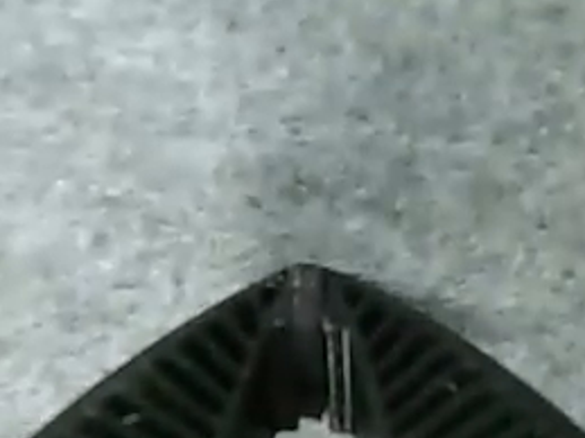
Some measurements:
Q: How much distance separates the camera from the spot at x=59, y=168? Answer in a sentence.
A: In this image, the depth of the spot at x=59, y=168 is roughly 11 centimeters.
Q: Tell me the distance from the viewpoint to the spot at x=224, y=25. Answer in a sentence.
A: The spot at x=224, y=25 is at a depth of 10 centimeters.
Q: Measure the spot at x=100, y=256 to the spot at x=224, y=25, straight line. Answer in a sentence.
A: The distance from the spot at x=100, y=256 to the spot at x=224, y=25 is 3 centimeters.
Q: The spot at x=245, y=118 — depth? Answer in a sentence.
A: The distance from the camera to the spot at x=245, y=118 comes out to 11 centimeters.
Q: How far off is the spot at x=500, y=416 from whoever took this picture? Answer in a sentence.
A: The distance from the camera to the spot at x=500, y=416 is 10 centimeters.
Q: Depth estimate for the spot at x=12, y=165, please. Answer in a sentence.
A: The spot at x=12, y=165 lies at roughly 11 centimeters from the camera.
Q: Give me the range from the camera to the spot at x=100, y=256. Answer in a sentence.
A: From where the picture was taken, the spot at x=100, y=256 is about 12 centimeters away.
